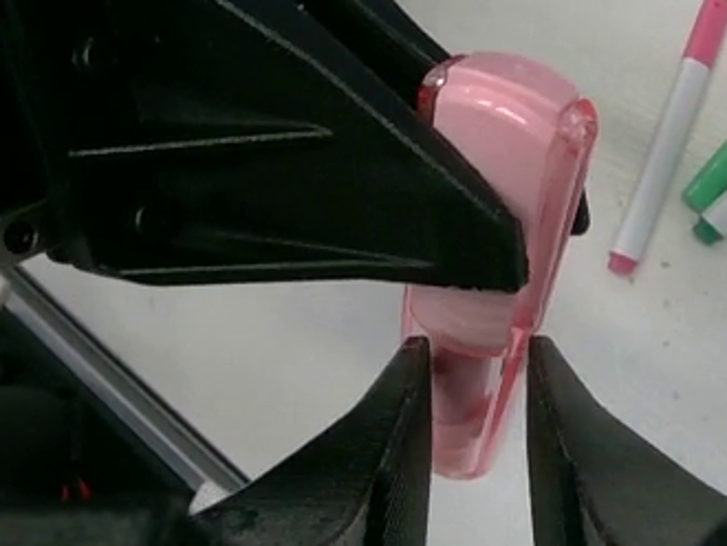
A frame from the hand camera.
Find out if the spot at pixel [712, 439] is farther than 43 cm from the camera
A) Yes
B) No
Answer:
B
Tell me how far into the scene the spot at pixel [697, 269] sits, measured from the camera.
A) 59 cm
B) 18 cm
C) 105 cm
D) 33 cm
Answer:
D
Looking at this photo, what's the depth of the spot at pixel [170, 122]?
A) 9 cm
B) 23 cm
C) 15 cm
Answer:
C
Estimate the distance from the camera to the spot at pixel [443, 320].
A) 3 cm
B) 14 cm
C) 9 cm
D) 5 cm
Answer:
B
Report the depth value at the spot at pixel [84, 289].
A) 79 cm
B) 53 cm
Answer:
B
